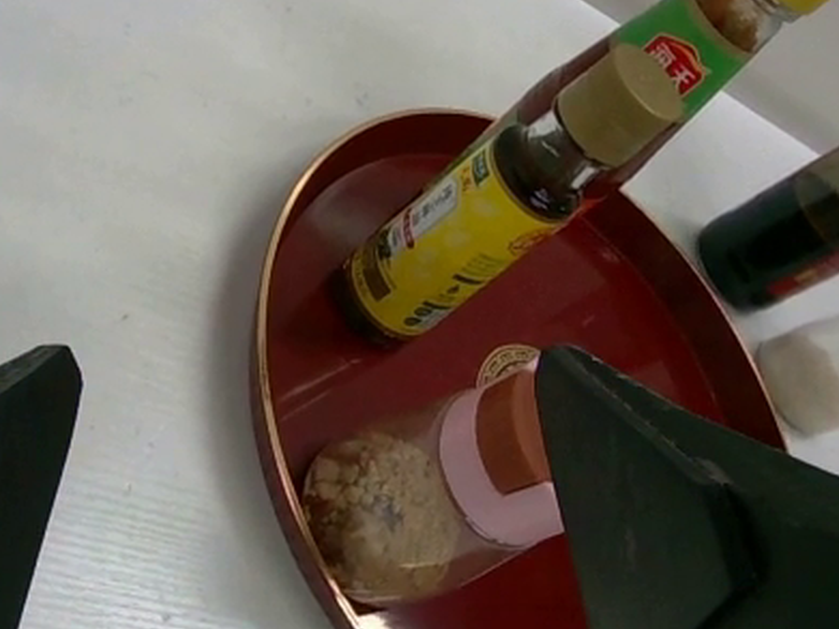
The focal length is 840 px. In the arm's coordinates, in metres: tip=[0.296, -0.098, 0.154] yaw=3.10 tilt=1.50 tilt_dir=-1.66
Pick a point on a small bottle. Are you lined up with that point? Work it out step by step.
Small bottle: at (453, 228)
Where the gripper would land if lowered vertically: (64, 556)
Gap right in the picture ≈ 0.091 m
Gap up in the picture ≈ 0.104 m
Picture right, in the arm's axes = (cos(yaw), sin(yaw)) = (cos(3.10), sin(3.10)) = (-0.999, 0.042)
Picture up, in the arm's axes = (-sin(yaw), cos(yaw)) = (-0.042, -0.999)
Move = gap right × picture right + gap up × picture up = 0.091 × (-0.999, 0.042) + 0.104 × (-0.042, -0.999) = (-0.095, -0.100) m
New position = tip + move = (0.296, -0.098) + (-0.095, -0.100) = (0.201, -0.198) m
Length of the move = √((-0.095)² + (-0.100)²) = 0.138 m
Lined up (within 0.02 m)? 0.138 ≥ 0.02, so no
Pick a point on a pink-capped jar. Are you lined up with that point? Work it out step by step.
Pink-capped jar: at (410, 486)
Where the gripper would land if lowered vertically: (64, 556)
Gap right in the picture ≈ 0.083 m
Gap up in the picture ≈ 0.018 m
Picture right, in the arm's axes = (cos(yaw), sin(yaw)) = (cos(3.10), sin(3.10)) = (-0.999, 0.042)
Picture up, in the arm's axes = (-sin(yaw), cos(yaw)) = (-0.042, -0.999)
Move = gap right × picture right + gap up × picture up = 0.083 × (-0.999, 0.042) + 0.018 × (-0.042, -0.999) = (-0.084, -0.014) m
New position = tip + move = (0.296, -0.098) + (-0.084, -0.014) = (0.212, -0.112) m
Length of the move = √((-0.084)² + (-0.014)²) = 0.085 m
Lined up (within 0.02 m)? 0.085 ≥ 0.02, so no
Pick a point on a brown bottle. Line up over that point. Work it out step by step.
Brown bottle: at (704, 20)
Where the gripper would land if lowered vertically: (64, 556)
Gap right in the picture ≈ 0.131 m
Gap up in the picture ≈ 0.150 m
Picture right, in the arm's axes = (cos(yaw), sin(yaw)) = (cos(3.10), sin(3.10)) = (-0.999, 0.042)
Picture up, in the arm's axes = (-sin(yaw), cos(yaw)) = (-0.042, -0.999)
Move = gap right × picture right + gap up × picture up = 0.131 × (-0.999, 0.042) + 0.150 × (-0.042, -0.999) = (-0.137, -0.144) m
New position = tip + move = (0.296, -0.098) + (-0.137, -0.144) = (0.159, -0.242) m
Length of the move = √((-0.137)² + (-0.144)²) = 0.199 m
Lined up before the move (within 0.02 m)? 0.199 ≥ 0.02, so no
